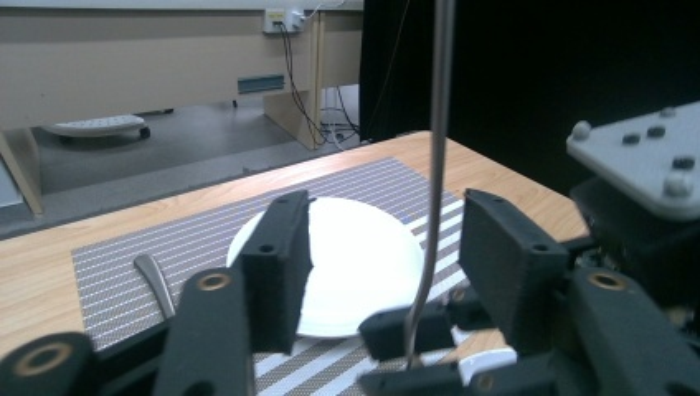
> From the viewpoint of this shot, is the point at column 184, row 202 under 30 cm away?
No.
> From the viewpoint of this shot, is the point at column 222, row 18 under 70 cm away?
No.
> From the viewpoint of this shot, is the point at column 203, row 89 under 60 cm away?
No.
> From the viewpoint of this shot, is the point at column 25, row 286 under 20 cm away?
No.
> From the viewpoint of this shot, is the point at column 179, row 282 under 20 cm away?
No.
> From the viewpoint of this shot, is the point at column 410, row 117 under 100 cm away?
No.
